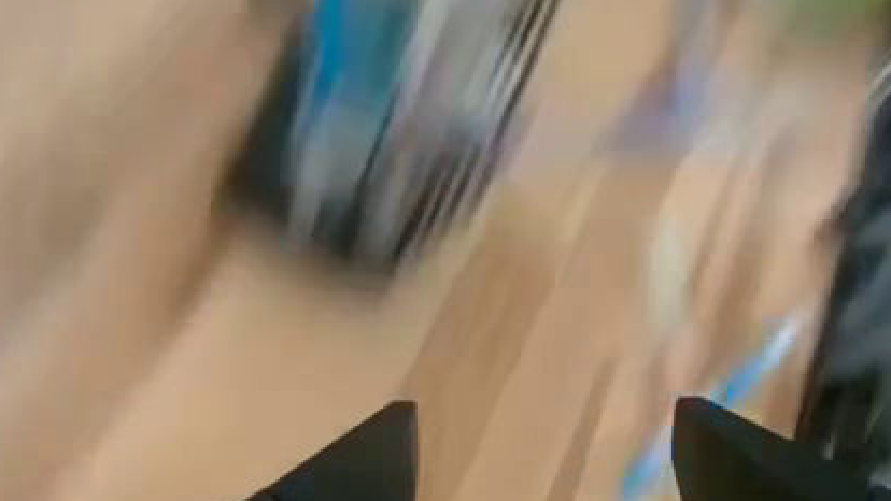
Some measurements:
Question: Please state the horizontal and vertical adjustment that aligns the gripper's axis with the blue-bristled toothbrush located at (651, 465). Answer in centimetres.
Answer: right 7.4 cm and down 15.2 cm

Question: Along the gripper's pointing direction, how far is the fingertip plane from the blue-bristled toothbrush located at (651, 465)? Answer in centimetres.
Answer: 22.2 cm

